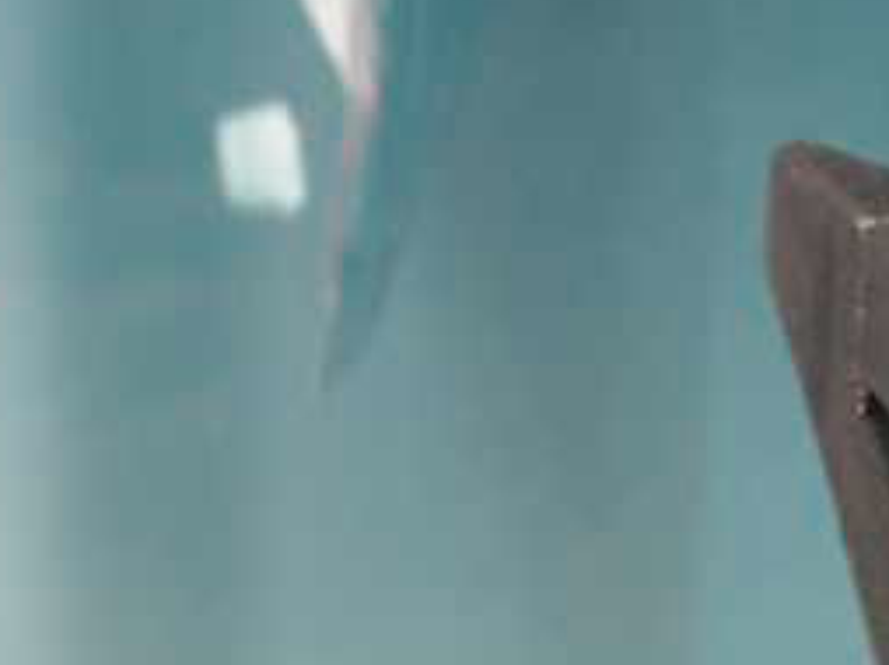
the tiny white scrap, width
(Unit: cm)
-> 1.4 cm
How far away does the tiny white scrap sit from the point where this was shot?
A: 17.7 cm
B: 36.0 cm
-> B: 36.0 cm
